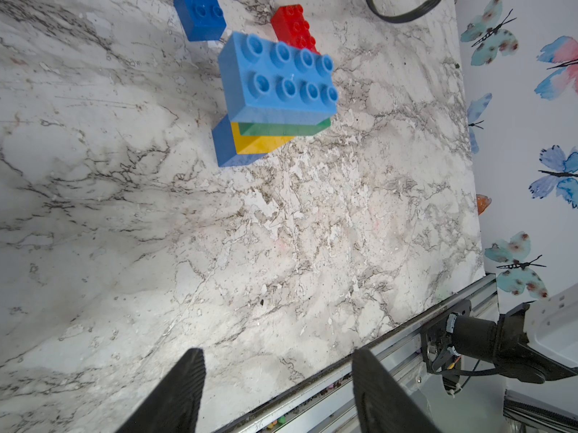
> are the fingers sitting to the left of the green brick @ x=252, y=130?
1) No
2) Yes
1
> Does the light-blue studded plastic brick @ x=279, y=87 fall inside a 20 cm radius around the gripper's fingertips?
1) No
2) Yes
2
